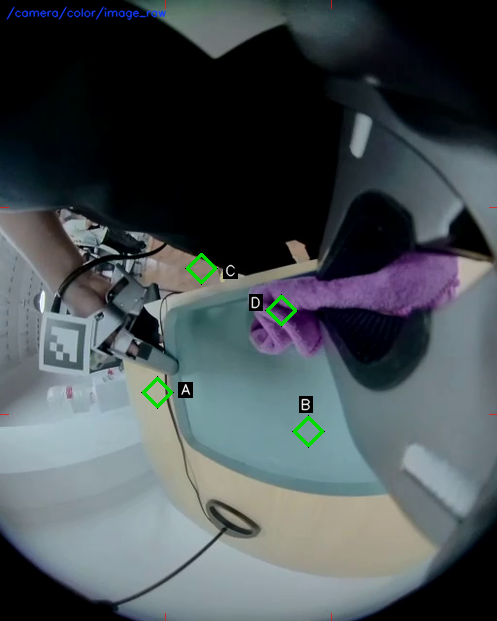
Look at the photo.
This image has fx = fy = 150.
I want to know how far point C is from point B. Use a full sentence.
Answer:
From point C to point B it is 138.7 cm.
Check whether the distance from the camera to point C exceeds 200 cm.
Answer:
No.
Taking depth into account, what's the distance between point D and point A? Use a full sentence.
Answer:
The distance of point D from point A is about 32.3 cm.
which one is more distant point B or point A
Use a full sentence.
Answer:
Depth comparison of point B and point A: the farther is point A.
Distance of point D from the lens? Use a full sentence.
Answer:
The depth of point D is 11.3 cm.
